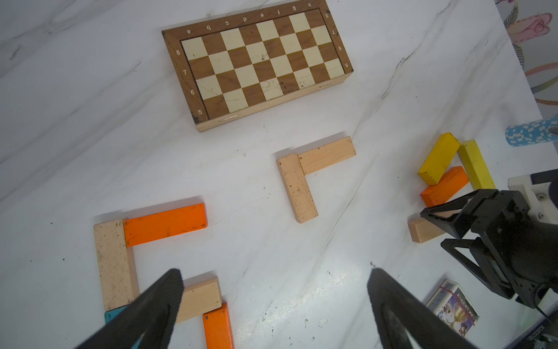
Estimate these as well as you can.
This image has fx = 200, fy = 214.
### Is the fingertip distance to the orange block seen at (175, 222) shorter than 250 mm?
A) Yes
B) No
A

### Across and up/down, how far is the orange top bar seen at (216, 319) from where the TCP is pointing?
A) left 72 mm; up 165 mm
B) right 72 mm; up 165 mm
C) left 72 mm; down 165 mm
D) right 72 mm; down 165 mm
C

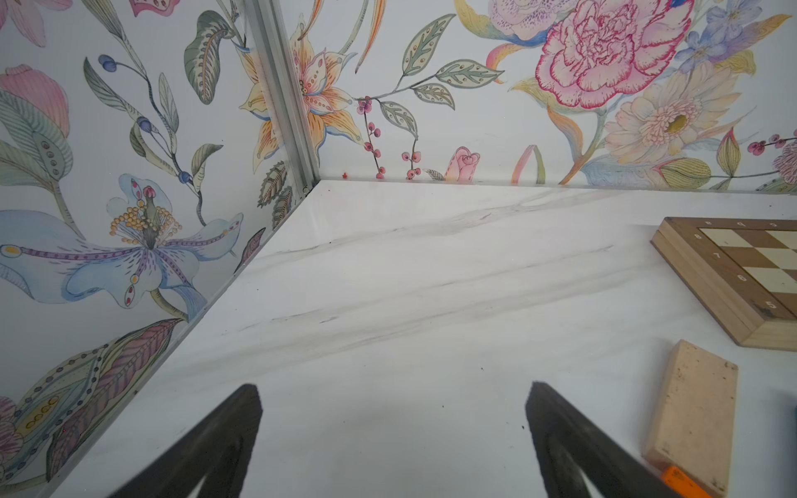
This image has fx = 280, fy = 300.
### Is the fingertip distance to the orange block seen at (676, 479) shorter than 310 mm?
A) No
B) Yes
B

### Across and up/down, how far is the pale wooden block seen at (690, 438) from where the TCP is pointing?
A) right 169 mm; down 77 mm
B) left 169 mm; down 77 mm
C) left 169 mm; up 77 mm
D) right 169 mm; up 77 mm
A

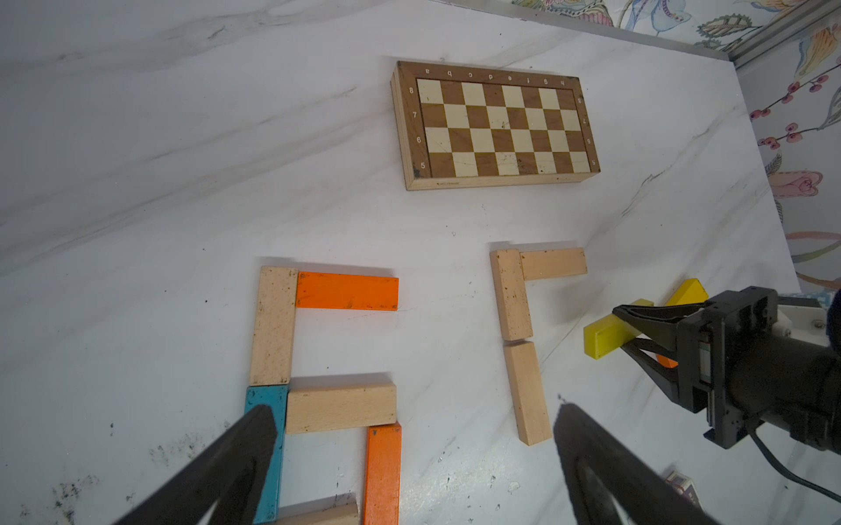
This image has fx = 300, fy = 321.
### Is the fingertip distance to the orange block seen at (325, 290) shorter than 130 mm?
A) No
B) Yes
A

